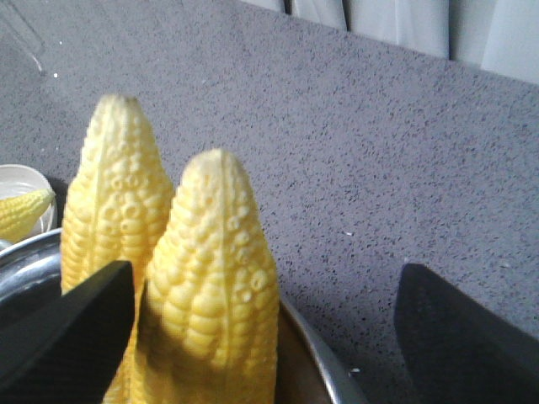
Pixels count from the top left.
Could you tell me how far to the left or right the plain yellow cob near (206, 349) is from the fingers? About 16 millimeters to the left.
